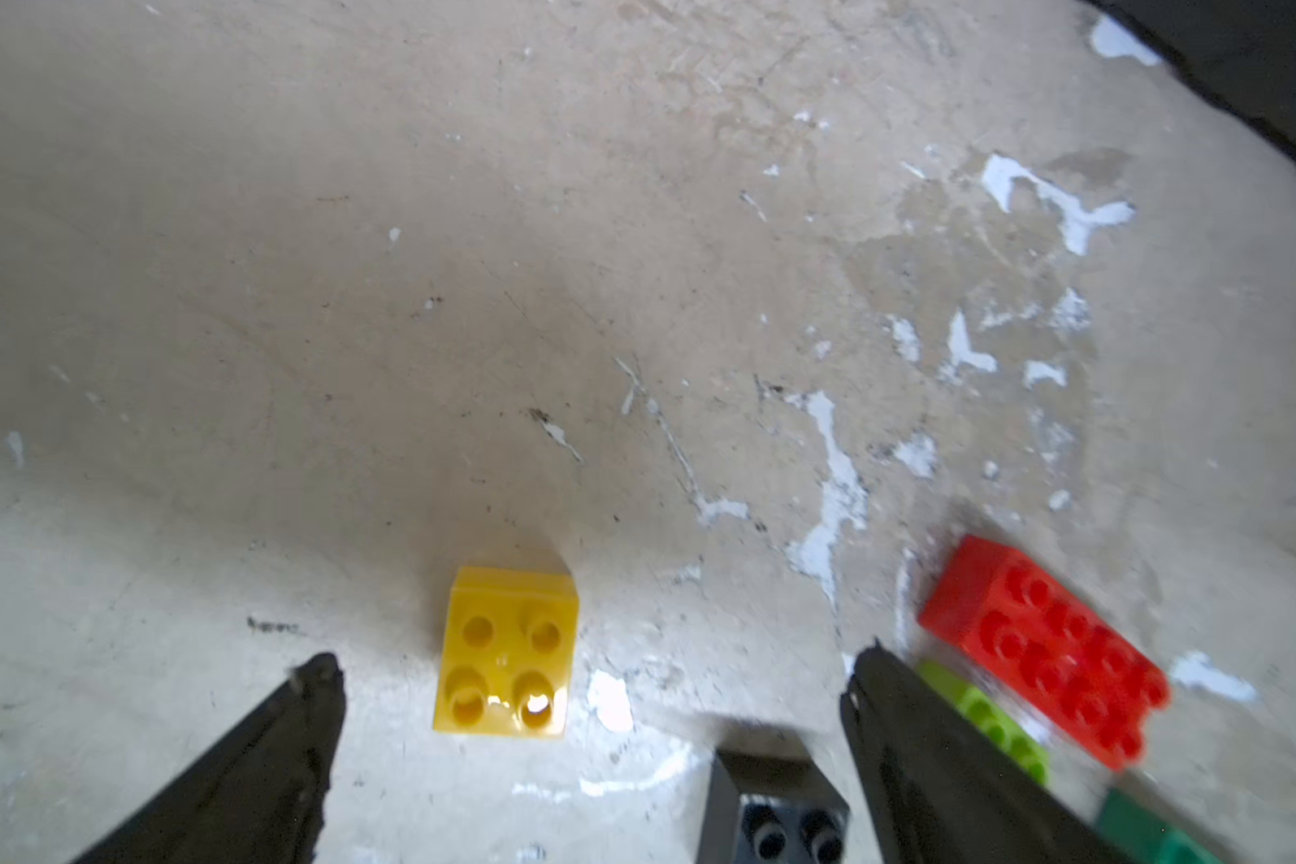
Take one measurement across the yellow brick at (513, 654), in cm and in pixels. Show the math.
True span ≈ 3.1 cm
Edge pixels: (442, 646), (572, 661)
Span in pixels = √((572 - 442)² + (661 - 646)²) = 131 px
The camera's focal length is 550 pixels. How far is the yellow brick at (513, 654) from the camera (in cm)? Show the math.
Depth = focal length · true span / span in pixels = 550 · 3.1 / 131 = 13.0 cm
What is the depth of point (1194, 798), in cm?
18.5
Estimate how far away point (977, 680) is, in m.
0.173
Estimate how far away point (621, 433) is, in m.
0.159
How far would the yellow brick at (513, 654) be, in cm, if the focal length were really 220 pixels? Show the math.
Depth = focal length · true span / span in pixels = 220 · 3.1 / 131 = 5.2 cm
